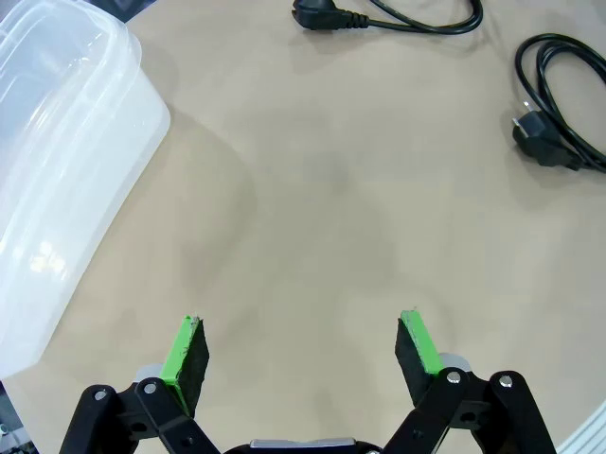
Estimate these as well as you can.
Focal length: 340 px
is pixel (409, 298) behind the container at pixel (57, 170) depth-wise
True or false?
True.
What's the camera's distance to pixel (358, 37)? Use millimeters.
260 millimeters.
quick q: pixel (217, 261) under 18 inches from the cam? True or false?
True.
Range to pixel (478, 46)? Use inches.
9.7 inches.
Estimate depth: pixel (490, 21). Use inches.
9.8 inches.
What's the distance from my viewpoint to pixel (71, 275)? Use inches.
9.5 inches.
